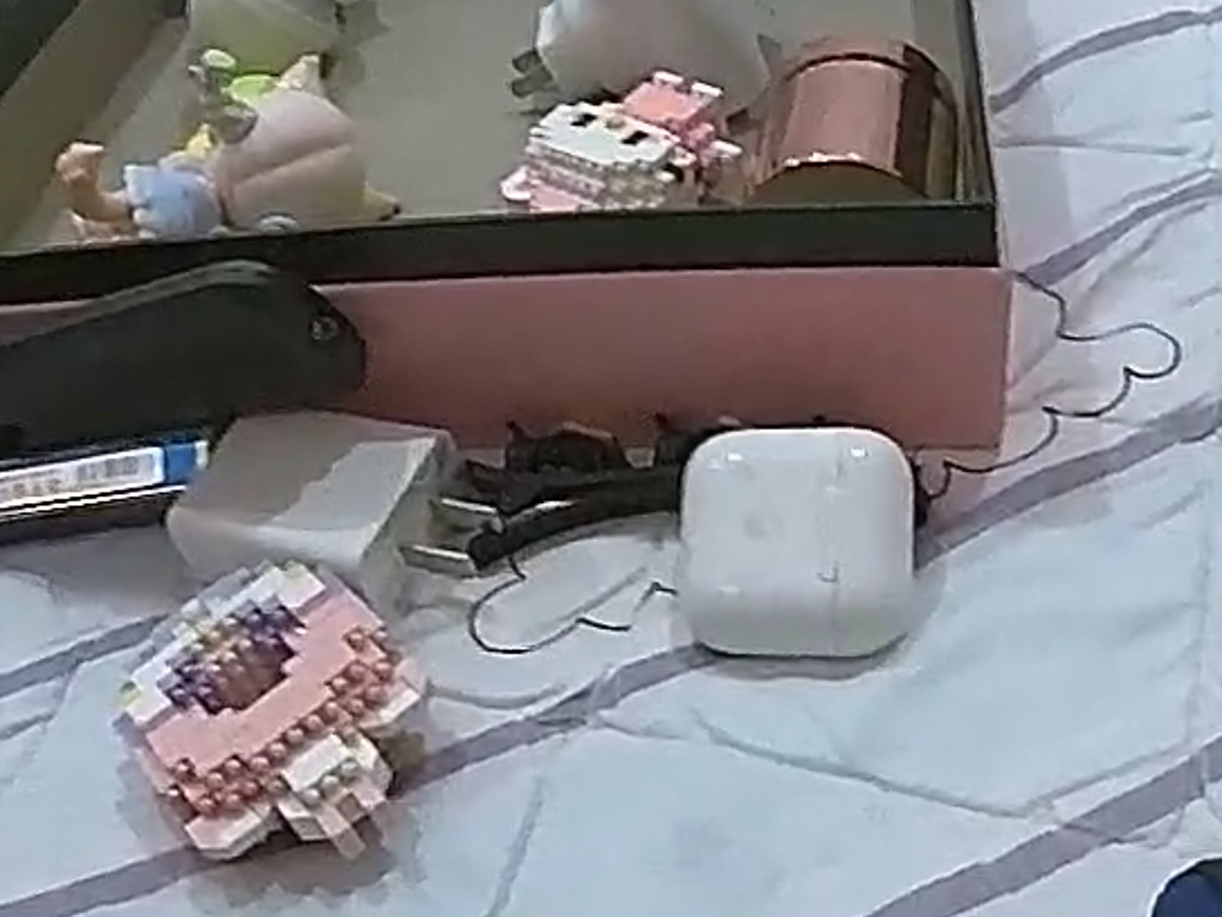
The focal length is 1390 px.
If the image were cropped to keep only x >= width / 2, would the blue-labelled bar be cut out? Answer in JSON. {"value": "yes"}
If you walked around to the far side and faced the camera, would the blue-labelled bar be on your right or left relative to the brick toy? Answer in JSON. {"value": "right"}
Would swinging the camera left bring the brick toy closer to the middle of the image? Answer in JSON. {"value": "yes"}
